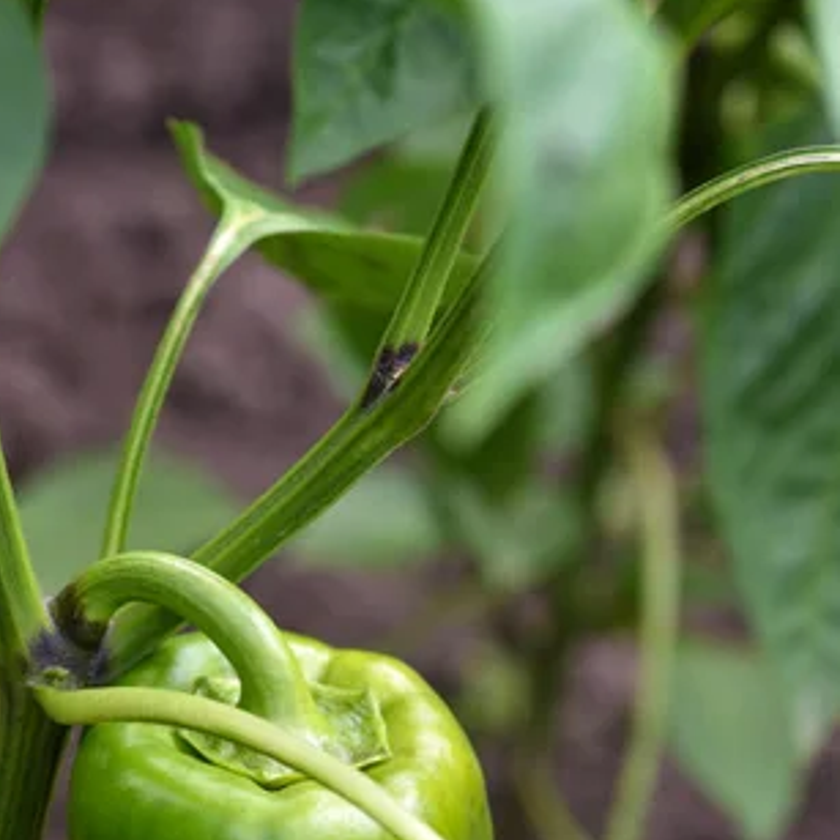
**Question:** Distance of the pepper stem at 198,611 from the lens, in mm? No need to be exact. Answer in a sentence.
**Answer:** Relative to the camera, the pepper stem at 198,611 sits at a depth of 456 mm.

